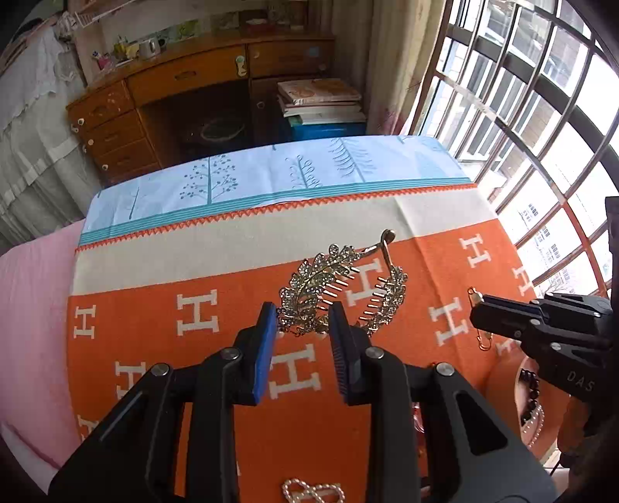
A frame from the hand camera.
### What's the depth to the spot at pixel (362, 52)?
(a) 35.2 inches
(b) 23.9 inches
b

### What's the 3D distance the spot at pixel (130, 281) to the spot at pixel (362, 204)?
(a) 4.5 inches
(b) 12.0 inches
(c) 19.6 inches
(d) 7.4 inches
b

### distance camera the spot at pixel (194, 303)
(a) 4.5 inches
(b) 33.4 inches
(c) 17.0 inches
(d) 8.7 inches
d

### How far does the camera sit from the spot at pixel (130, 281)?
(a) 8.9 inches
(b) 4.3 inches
a

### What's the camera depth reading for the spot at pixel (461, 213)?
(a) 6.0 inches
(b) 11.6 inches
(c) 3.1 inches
b

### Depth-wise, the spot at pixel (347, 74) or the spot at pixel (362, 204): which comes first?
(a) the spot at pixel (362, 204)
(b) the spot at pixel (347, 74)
a

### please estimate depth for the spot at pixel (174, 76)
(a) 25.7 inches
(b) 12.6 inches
a

